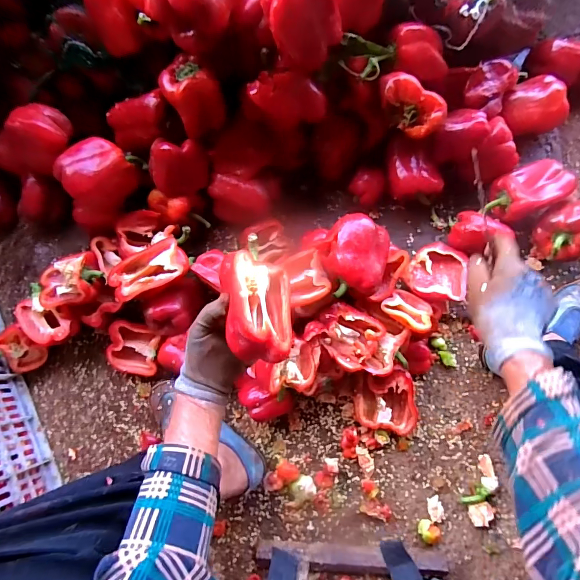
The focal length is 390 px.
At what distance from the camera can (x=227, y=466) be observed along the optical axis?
576 mm

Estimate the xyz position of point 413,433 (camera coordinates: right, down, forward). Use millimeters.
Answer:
(209, 243, 660)

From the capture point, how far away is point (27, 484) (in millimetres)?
621

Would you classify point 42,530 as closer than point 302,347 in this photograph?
Yes

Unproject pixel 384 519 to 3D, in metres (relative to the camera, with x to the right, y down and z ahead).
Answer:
(0.153, 0.372, 0.636)

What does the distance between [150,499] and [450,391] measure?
507mm

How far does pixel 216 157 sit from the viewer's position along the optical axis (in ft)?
2.117

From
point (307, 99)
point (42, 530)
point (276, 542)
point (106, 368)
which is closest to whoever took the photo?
point (42, 530)

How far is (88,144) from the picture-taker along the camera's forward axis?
60.9 cm

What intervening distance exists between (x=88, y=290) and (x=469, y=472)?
2.242 ft

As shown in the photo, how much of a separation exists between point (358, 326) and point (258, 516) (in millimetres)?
359

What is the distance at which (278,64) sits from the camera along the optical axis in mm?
535

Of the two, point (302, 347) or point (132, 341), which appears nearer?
point (302, 347)

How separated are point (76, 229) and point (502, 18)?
779mm

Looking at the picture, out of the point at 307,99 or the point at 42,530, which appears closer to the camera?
the point at 42,530

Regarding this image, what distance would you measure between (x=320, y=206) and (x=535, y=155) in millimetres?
408

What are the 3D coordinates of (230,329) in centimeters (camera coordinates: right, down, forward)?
(-6.3, 4.2, 41.1)

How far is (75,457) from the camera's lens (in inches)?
27.03

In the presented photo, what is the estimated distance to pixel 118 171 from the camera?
60.4 cm

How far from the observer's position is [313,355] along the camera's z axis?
1.953 ft

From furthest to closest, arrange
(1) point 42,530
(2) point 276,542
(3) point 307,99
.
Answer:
1. (2) point 276,542
2. (3) point 307,99
3. (1) point 42,530

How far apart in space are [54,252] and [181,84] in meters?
0.415

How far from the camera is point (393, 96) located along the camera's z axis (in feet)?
1.903
